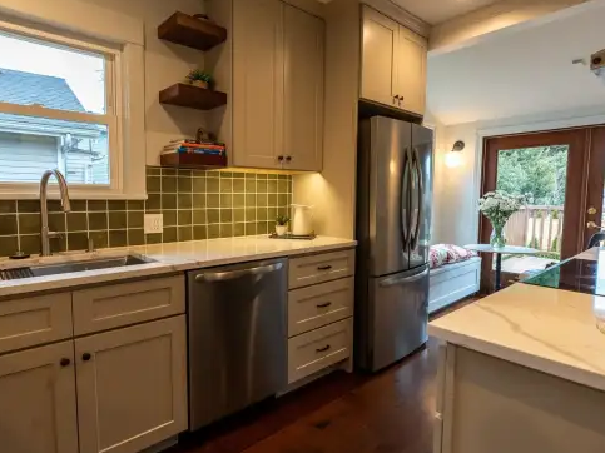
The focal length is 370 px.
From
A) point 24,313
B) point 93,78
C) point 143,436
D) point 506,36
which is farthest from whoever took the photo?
point 506,36

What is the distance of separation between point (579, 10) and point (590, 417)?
100 inches

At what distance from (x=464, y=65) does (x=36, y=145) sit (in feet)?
12.4

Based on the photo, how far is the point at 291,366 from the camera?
6.99 ft

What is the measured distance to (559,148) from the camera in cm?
431

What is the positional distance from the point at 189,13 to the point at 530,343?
7.81 feet

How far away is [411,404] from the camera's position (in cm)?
219

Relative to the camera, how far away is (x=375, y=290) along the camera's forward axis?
251 centimetres

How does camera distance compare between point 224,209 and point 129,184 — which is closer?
point 129,184

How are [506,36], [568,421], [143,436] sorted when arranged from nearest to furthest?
[568,421] < [143,436] < [506,36]

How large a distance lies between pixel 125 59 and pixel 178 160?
0.64 m

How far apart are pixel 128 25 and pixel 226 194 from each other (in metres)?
1.13

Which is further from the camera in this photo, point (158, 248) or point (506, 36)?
point (506, 36)

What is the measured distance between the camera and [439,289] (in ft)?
12.4

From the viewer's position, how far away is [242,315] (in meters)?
1.81

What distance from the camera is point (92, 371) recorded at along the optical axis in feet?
4.48

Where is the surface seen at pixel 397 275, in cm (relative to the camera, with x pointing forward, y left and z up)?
(264, -65, -34)

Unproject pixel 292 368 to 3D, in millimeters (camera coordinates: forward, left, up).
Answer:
(2139, 67, -819)

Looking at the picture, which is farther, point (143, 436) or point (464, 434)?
point (143, 436)

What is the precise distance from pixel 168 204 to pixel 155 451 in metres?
1.30

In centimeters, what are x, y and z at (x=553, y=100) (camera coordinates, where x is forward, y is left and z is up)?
(408, -256, 130)

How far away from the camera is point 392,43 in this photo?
264cm

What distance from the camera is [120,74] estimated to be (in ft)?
6.50
